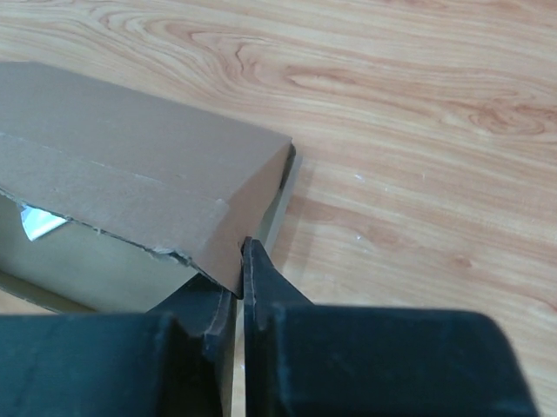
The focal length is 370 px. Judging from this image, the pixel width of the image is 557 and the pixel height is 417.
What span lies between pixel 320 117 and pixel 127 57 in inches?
6.05

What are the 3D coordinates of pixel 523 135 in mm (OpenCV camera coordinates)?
(158, -48, 259)

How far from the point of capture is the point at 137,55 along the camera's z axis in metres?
0.274

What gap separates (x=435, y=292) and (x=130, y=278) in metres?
0.189

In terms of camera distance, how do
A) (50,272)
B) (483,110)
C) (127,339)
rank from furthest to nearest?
(483,110) > (50,272) > (127,339)

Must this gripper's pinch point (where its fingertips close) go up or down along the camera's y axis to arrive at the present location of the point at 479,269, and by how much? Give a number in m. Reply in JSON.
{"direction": "down", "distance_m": 0.020}

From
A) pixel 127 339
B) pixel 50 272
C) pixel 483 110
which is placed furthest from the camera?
pixel 483 110

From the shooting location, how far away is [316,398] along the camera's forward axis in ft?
0.097

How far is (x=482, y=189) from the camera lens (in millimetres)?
250

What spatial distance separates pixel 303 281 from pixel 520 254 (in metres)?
0.131

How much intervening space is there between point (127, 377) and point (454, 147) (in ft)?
0.873

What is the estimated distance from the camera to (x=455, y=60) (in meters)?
0.273

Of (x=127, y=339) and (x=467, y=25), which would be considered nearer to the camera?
(x=127, y=339)

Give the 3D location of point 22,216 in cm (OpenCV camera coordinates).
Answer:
(-17.7, 0.6, 24.0)

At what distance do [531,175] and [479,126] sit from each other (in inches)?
1.72

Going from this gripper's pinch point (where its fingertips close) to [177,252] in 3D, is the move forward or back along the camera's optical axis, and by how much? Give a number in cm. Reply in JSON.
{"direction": "back", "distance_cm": 5.8}

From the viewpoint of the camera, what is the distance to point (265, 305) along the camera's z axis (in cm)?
8.3

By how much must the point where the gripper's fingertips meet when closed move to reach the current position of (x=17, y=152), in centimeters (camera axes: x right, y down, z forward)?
(-6.2, -3.5, -3.7)

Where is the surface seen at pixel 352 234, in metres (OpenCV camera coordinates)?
(0.046, 0.017, 0.242)

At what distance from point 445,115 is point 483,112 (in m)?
0.025

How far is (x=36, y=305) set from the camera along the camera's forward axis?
0.747 ft

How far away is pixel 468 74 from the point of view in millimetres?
270

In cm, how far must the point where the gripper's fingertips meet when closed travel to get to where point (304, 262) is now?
9.8

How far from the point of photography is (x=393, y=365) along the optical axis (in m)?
0.032

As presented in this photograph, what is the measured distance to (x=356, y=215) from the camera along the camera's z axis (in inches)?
9.65

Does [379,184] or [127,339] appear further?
[379,184]

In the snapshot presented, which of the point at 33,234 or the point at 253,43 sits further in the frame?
the point at 253,43
